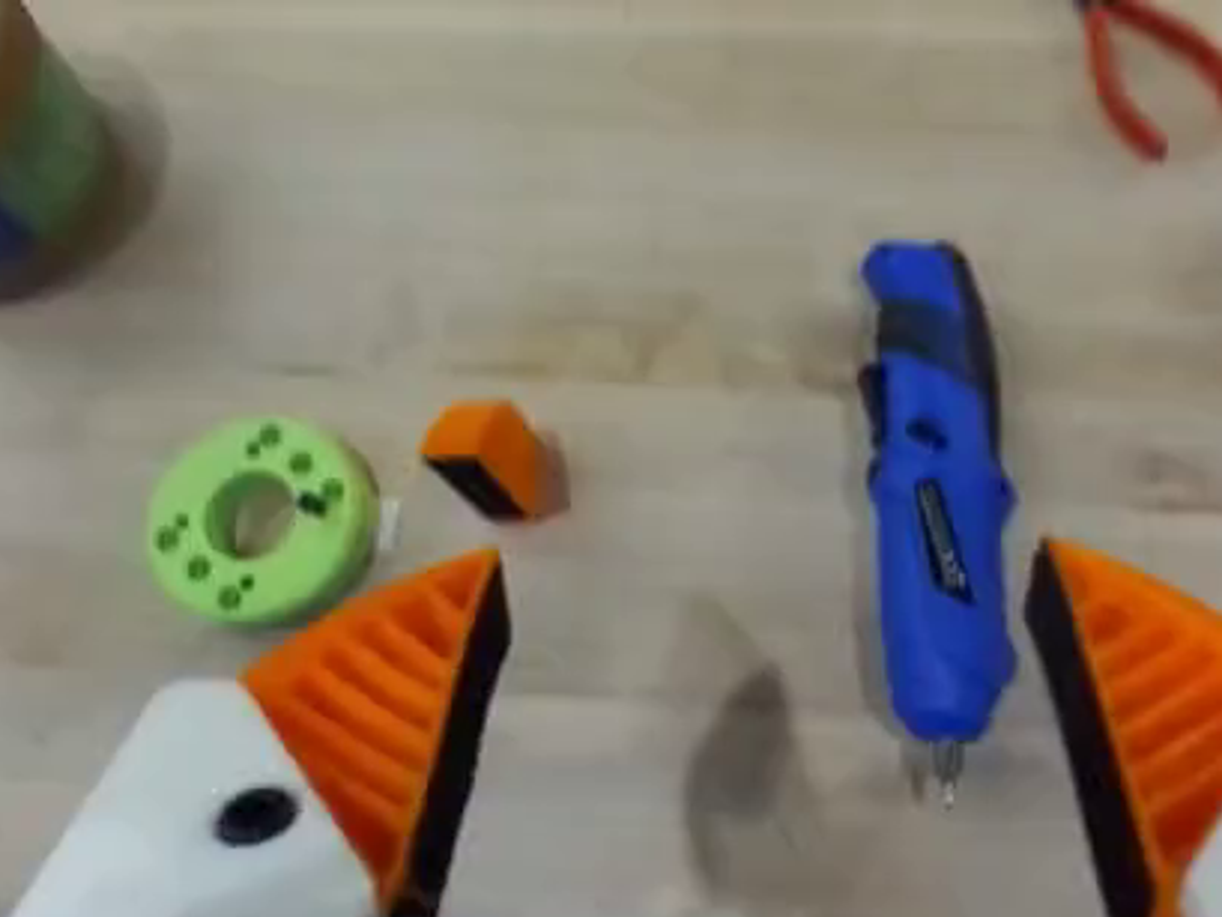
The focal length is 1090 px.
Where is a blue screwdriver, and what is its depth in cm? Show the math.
Position in the image: (927, 383)
Edges: (918, 243), (964, 751)
Size in pixels = √((964 − 918)² + (751 − 243)²) = 510 px
Physical size ≈ 20.2 cm
Depth = focal length × physical size ÷ size in pixels = 1090 × 20.2 ÷ 510 = 43.2 cm
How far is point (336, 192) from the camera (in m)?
0.504
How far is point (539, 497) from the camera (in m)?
0.454
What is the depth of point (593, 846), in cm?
41.8
